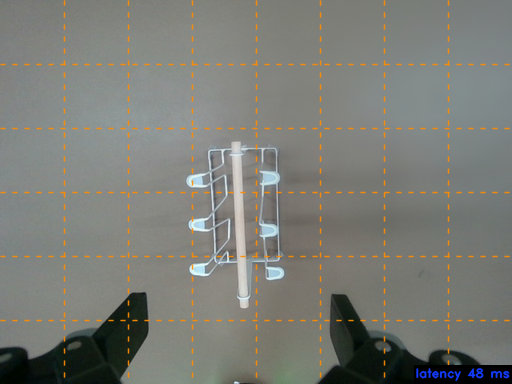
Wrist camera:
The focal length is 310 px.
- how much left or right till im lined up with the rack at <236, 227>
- Left: 22 millimetres.
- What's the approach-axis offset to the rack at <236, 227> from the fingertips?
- 285 millimetres.
